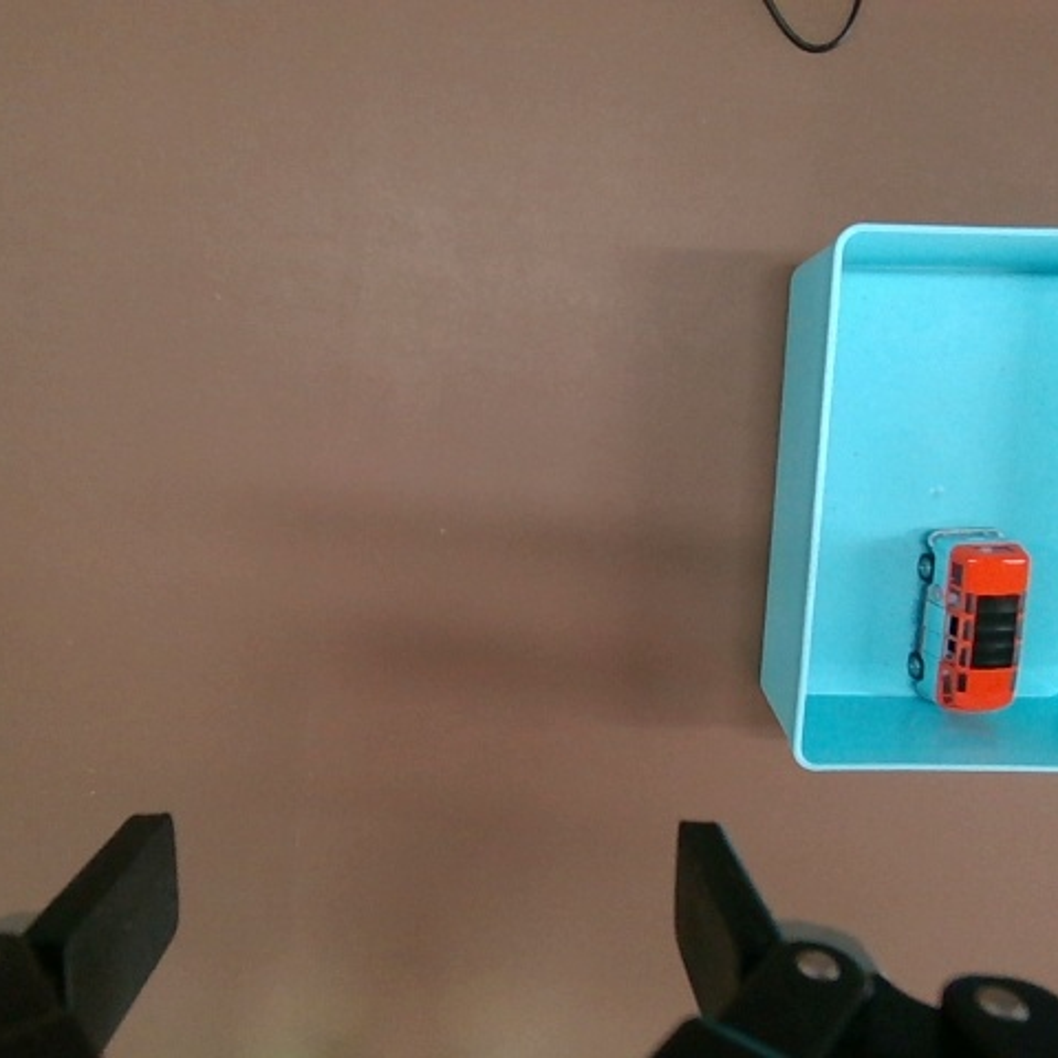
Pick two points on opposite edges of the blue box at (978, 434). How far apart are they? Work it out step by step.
Real span ≈ 32.1 cm
Edge pixels: (974, 768), (982, 230)
Span in pixels = √((982 - 974)² + (768 - 230)²) = 538 px
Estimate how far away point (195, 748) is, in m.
0.627
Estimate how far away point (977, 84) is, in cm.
54.6
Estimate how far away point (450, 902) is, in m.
0.648
